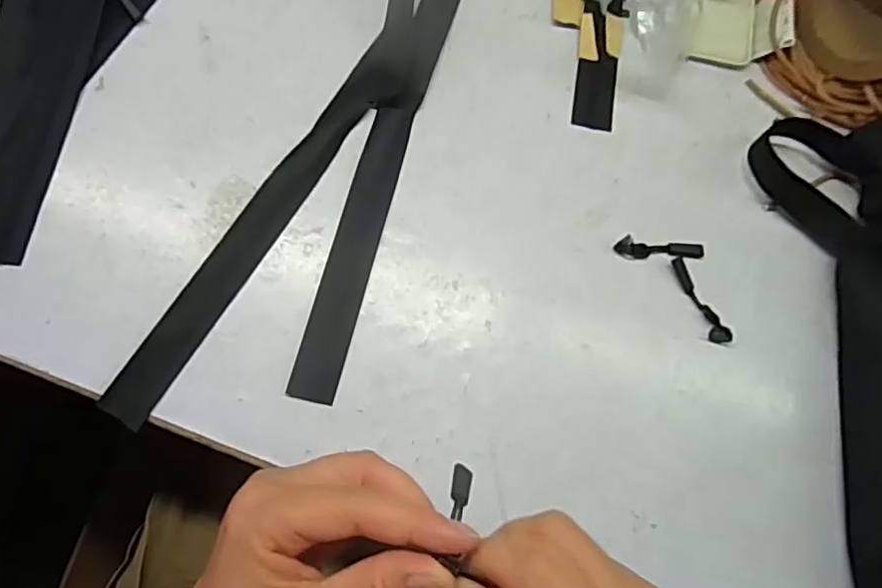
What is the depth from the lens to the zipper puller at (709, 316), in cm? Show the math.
Opposite edges: (671, 259), (727, 345)
Physical size across the view ≈ 7.0 cm
Size in pixels = √((727 − 671)² + (345 − 259)²) = 103 px
Focal length ≈ 610 px
Depth = focal length × physical size / size in pixels = 610 × 7.0 / 103 = 41.5 cm
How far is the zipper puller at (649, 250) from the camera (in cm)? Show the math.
Opposite edges: (613, 245), (703, 256)
Physical size across the view ≈ 6.4 cm
Size in pixels = √((703 − 613)² + (256 − 245)²) = 91 px
Depth = focal length × physical size / size in pixels = 610 × 6.4 / 91 = 42.9 cm
